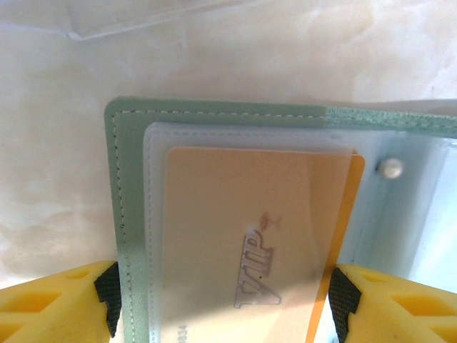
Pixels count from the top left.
measured fingertip distance to the orange credit card at <228, 215> - 2.9 centimetres
L/R of the sage-green card holder at <118, 186> w.r.t. gripper - left
fingers-to-sage-green card holder at <118, 186> vertical offset, gripper frame - up: 3.2 centimetres
